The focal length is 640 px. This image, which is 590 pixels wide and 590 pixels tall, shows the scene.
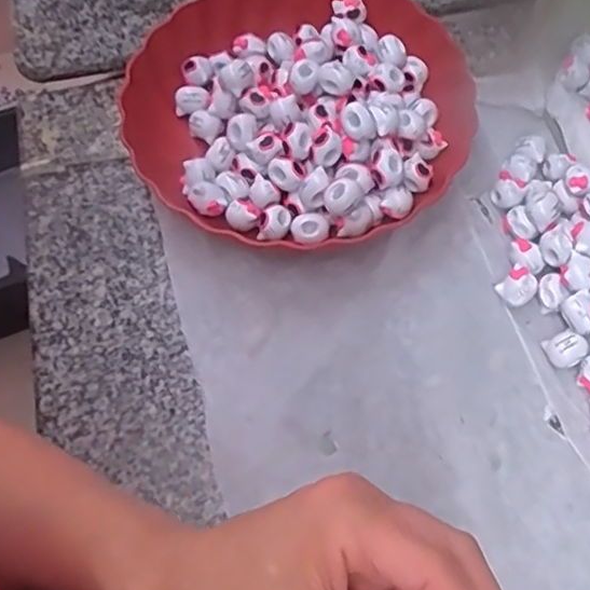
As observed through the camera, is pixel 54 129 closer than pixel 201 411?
No

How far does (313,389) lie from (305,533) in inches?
7.43

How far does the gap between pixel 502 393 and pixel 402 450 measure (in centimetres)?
7.5

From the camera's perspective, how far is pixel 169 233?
0.47 m

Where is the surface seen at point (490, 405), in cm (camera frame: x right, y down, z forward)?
(12.4, 6.9, 40.1)

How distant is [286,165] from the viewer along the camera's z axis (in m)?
0.43

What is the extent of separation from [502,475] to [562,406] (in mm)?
60

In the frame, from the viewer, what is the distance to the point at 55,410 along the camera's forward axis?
421mm

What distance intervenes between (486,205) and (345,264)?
0.380ft

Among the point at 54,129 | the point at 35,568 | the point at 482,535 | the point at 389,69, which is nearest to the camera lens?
the point at 35,568

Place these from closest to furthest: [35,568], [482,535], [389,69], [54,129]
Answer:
[35,568], [482,535], [389,69], [54,129]

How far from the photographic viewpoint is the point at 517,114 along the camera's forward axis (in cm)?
48.5

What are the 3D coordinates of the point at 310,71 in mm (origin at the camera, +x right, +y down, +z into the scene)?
(11, -161, 451)

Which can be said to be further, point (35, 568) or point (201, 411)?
point (201, 411)

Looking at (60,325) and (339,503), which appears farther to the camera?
(60,325)

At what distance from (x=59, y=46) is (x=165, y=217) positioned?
0.625 feet

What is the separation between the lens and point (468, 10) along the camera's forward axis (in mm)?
537

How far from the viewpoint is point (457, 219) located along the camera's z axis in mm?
448

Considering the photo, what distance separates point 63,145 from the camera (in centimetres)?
50.6

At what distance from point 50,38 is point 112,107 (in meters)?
0.09

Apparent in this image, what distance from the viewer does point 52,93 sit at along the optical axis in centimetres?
52.8

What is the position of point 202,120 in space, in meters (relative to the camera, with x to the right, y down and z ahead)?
(-0.068, -0.131, 0.480)

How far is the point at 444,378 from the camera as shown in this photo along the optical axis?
1.345ft
